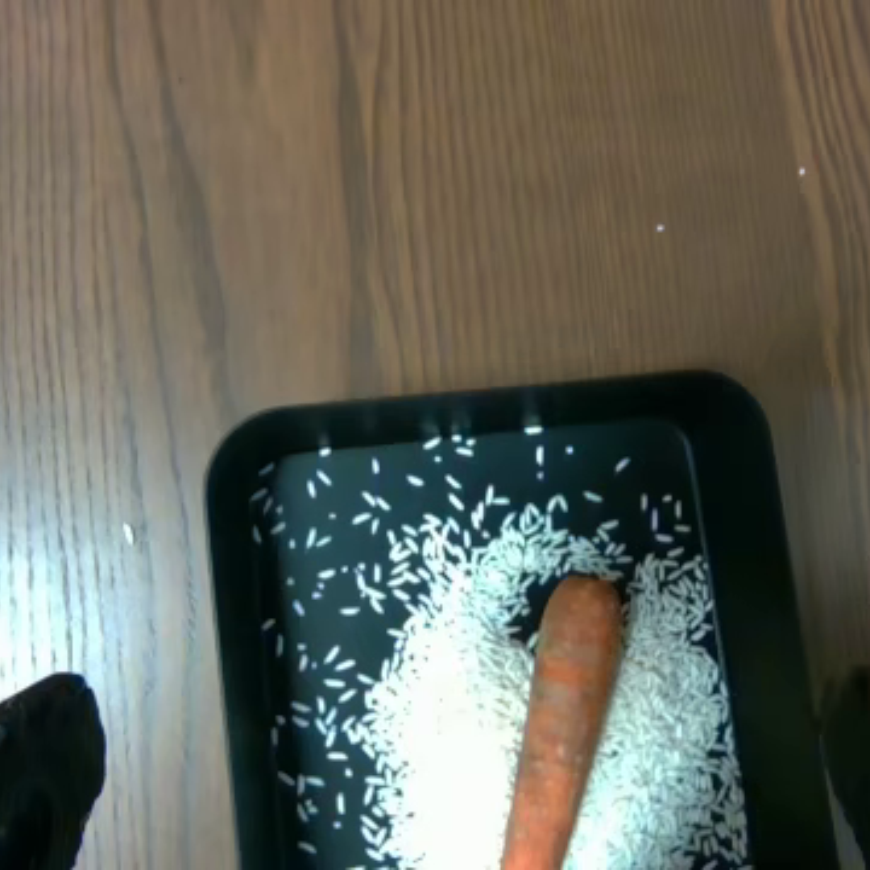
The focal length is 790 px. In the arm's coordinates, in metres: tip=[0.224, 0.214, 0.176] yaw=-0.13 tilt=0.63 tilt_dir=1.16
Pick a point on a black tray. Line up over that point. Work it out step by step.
Black tray: at (685, 419)
Where the gripper would land: (346, 606)
Error right in the image: about 0.125 m
Error up in the image: about 0.070 m
Image right, in the arm's axes = (cos(yaw), sin(yaw)) = (cos(-0.13), sin(-0.13)) = (0.992, -0.130)
Image up, in the arm's axes = (-sin(yaw), cos(yaw)) = (0.130, 0.992)
Move = error right * image right + error up * image up = 0.125 * (0.992, -0.130) + 0.070 * (0.130, 0.992) = (0.133, 0.053) m
New position = tip + move = (0.224, 0.214) + (0.133, 0.053) = (0.357, 0.267) m
Length of the move = sqrt(0.133^2 + 0.053^2) = 0.143 m
Lined up before moving (within 0.02 m)? 0.143 >= 0.02, so no
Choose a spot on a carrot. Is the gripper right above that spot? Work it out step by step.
Carrot: at (583, 615)
Where the gripper would land: (346, 606)
Error right in the image: about 0.077 m
Error up in the image: about -0.001 m
Image right, in the arm's axes = (cos(yaw), sin(yaw)) = (cos(-0.13), sin(-0.13)) = (0.992, -0.130)
Image up, in the arm's axes = (-sin(yaw), cos(yaw)) = (0.130, 0.992)
Move = error right * image right + error up * image up = 0.077 * (0.992, -0.130) + (-0.001) * (0.130, 0.992) = (0.076, -0.011) m
New position = tip + move = (0.224, 0.214) + (0.076, -0.011) = (0.300, 0.203) m
Length of the move = sqrt(0.076^2 + (-0.011)^2) = 0.077 m
Lined up (within 0.02 m)? 0.077 >= 0.02, so no
